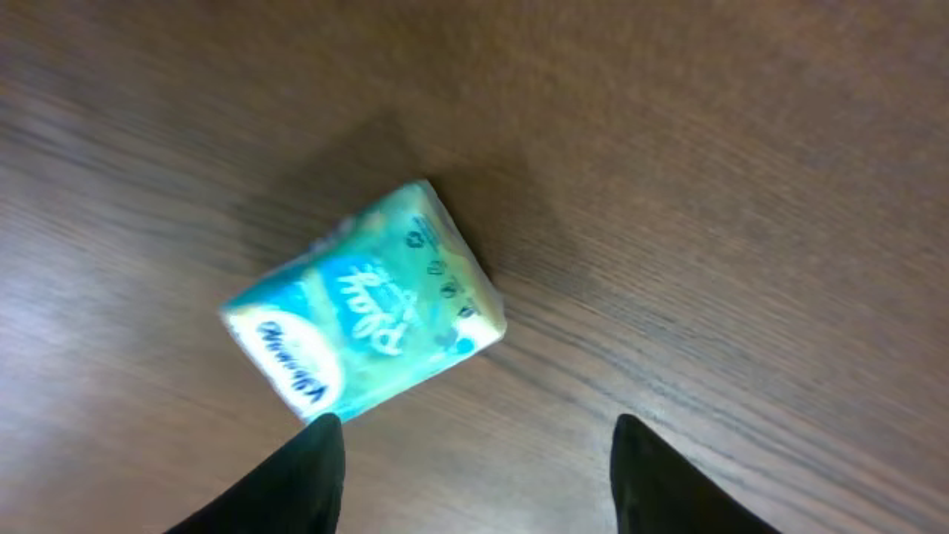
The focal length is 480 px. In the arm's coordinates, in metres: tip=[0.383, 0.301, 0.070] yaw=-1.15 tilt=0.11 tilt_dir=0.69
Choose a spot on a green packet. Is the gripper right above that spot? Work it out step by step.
Green packet: pixel (377, 310)
Going straight down, the gripper lands at: (475, 338)
Offset right in the image: about -0.028 m
Offset up in the image: about 0.008 m
Image right, in the arm's axes = (cos(yaw), sin(yaw)) = (cos(-1.15), sin(-1.15)) = (0.408, -0.913)
Image up, in the arm's axes = (-sin(yaw), cos(yaw)) = (0.913, 0.408)
Move = offset right * image right + offset up * image up = -0.028 * (0.408, -0.913) + 0.008 * (0.913, 0.408) = (-0.004, 0.029) m
Target = tip + move = (0.383, 0.301) + (-0.004, 0.029) = (0.379, 0.330) m
Distance to move = sqrt((-0.004)^2 + 0.029^2) = 0.029 m
Lined up (within 0.02 m)? 0.029 >= 0.02, so no
